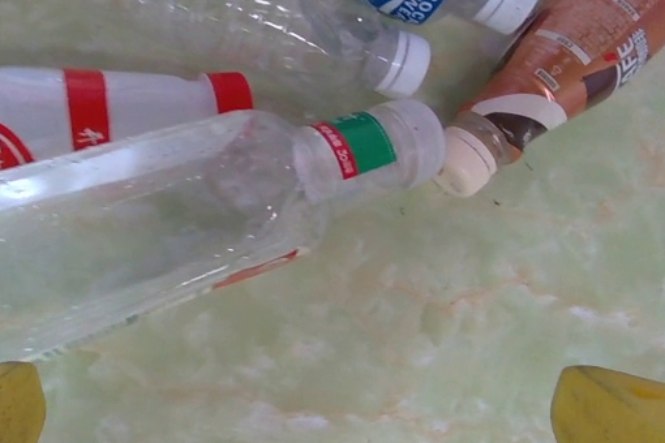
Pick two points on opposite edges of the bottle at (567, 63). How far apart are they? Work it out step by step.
True size ≈ 5.0 cm
Edges: (529, 25), (604, 100)
Apparent size = √((604 − 529)² + (100 − 25)²) = 106 px
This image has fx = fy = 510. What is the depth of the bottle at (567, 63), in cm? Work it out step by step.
Distance from the camera = focal length × true size ÷ apparent size = 510 × 5.0 ÷ 106 = 24.1 cm
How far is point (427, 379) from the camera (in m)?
0.24
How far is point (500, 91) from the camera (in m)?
0.24
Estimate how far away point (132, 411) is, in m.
0.21
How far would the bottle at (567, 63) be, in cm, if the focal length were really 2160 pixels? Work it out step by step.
Distance from the camera = focal length × true size ÷ apparent size = 2160 × 5.0 ÷ 106 = 101.9 cm
